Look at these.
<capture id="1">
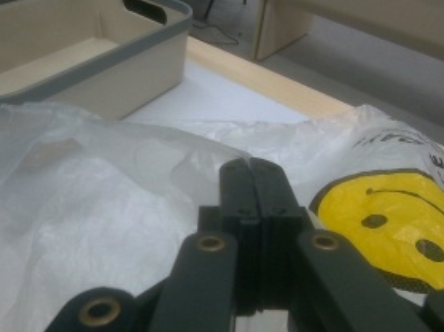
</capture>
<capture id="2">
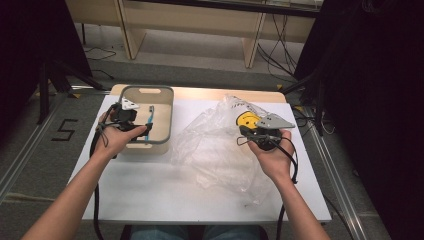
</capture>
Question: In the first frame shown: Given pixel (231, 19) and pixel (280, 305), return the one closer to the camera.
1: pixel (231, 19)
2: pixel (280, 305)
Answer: 2

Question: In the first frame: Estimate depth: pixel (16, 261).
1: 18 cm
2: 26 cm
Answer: 2

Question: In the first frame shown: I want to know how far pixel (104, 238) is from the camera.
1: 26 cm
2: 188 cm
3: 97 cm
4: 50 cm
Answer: 1

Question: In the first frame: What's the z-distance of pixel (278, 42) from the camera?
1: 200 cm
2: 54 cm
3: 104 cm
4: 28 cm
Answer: 1

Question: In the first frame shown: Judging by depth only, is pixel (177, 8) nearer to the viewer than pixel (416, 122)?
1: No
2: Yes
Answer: 2

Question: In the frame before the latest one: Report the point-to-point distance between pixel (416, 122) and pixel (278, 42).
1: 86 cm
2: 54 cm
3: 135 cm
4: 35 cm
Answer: 1

